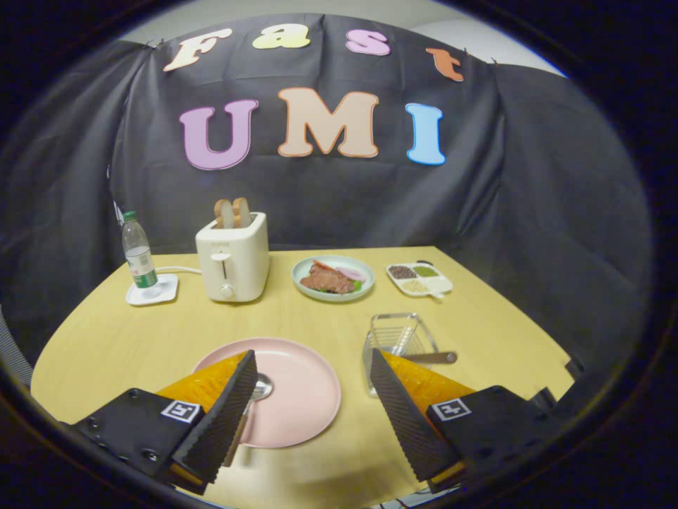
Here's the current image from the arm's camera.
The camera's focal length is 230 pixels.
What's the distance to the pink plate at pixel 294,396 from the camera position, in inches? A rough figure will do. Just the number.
10
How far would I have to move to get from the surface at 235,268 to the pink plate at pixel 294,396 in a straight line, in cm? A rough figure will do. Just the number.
29
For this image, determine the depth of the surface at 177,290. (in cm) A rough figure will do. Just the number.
46
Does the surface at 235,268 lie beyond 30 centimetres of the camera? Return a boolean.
true
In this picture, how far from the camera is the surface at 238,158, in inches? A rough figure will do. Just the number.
26
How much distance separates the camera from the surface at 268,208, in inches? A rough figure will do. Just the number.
29
